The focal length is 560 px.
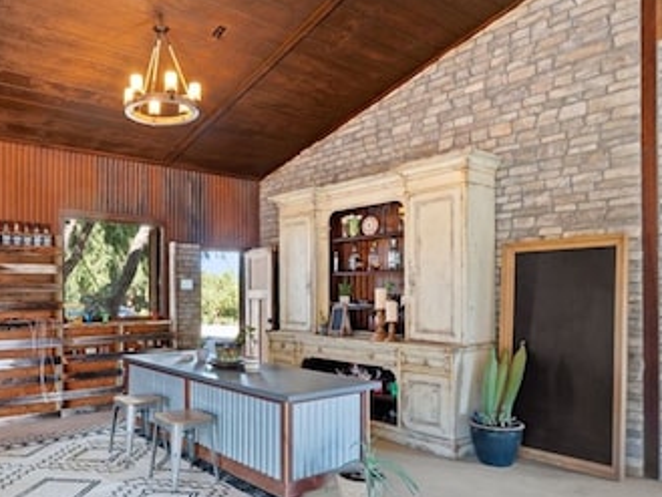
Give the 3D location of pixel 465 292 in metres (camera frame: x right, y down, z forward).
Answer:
(1.15, 0.42, 5.37)

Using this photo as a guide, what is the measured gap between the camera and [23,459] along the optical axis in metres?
4.37

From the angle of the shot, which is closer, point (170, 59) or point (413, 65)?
point (170, 59)

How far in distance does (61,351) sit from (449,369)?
4.28 m

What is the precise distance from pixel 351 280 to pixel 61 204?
3637 mm

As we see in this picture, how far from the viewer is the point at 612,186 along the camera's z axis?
515 centimetres

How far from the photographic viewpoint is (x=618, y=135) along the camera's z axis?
514 cm

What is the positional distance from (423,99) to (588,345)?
3.03 m

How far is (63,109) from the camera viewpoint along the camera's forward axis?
5.69 metres

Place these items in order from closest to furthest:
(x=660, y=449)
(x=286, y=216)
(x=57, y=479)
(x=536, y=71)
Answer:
(x=57, y=479) → (x=660, y=449) → (x=536, y=71) → (x=286, y=216)

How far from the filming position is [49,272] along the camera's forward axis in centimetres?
603

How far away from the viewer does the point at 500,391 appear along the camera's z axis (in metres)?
5.16

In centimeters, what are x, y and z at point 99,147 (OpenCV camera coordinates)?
(-285, -124, 655)

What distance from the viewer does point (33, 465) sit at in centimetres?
423

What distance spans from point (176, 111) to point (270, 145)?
94.6 inches

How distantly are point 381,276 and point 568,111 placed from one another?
2.41 metres

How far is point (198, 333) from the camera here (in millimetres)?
7548

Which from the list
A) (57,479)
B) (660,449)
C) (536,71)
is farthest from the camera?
(536,71)

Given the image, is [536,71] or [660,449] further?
[536,71]

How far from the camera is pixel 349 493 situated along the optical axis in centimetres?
365

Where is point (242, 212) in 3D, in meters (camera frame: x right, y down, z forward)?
(-1.36, -0.53, 8.28)

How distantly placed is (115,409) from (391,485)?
2568 mm

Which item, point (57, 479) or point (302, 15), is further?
point (302, 15)
